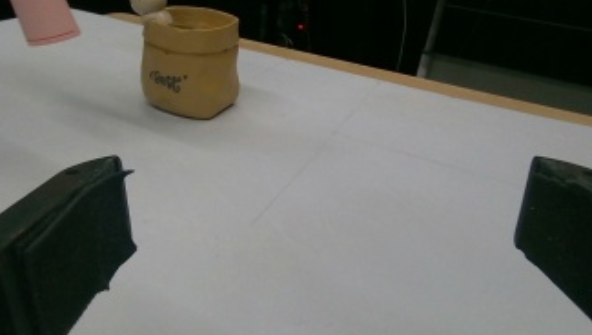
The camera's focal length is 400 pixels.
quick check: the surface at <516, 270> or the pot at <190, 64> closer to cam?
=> the surface at <516, 270>
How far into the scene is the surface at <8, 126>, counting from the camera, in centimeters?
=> approximately 30.0 centimeters
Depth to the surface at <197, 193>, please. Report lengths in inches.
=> approximately 9.9 inches
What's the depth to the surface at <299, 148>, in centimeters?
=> approximately 30.8 centimeters
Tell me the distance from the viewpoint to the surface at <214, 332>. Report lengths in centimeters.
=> approximately 17.2 centimeters
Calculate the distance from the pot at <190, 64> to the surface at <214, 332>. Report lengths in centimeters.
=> approximately 20.6 centimeters
